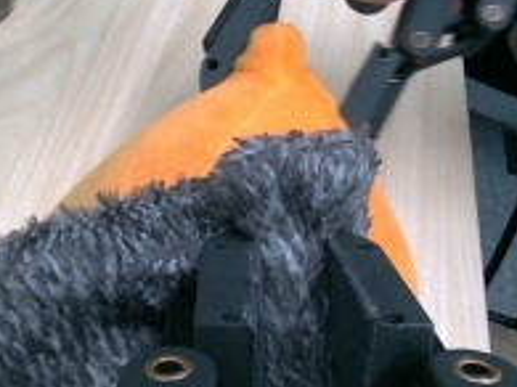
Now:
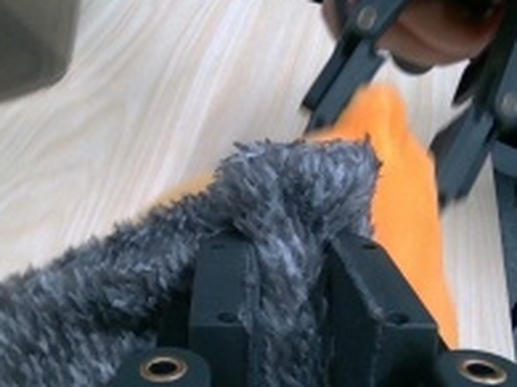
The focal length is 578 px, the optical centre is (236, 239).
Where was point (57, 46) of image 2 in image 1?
out of view
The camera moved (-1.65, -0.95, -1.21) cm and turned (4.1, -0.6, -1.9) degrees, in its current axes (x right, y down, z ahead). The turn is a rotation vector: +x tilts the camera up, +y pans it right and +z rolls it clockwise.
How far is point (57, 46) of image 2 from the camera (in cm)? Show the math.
Match in image 1: out of view, so can't triangulate
Estimated depth ≈ 31.3 cm
